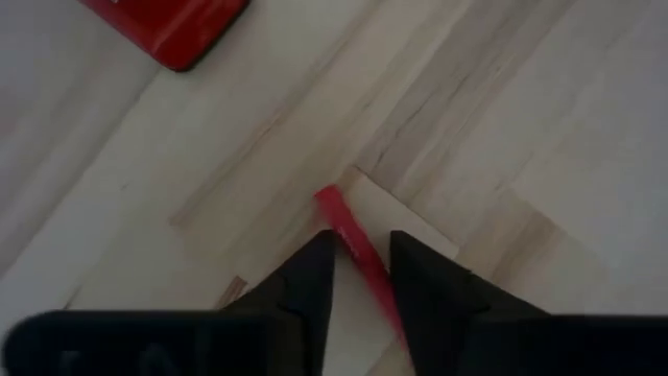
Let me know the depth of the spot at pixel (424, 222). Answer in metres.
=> 0.099 metres
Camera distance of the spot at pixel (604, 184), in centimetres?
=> 10.0 centimetres
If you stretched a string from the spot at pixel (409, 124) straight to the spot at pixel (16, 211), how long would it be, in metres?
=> 0.115 metres
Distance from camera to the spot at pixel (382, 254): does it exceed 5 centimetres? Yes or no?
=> yes
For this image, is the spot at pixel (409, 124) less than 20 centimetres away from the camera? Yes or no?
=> yes
